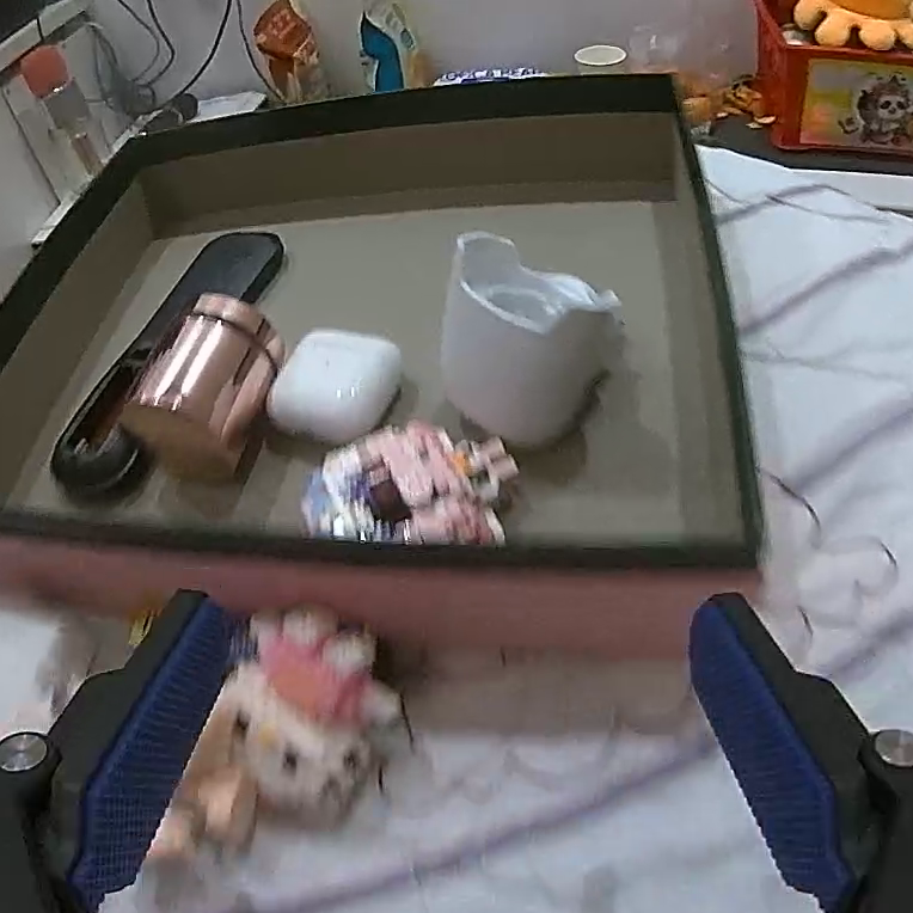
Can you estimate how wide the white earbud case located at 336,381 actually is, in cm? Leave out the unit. 4.2
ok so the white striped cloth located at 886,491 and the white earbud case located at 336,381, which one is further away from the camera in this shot white earbud case
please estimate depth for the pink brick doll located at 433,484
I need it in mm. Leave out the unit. 208
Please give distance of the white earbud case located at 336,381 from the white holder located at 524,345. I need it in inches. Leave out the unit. 2.8
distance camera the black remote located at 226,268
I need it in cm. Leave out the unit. 32.4
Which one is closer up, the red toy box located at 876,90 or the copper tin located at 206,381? copper tin
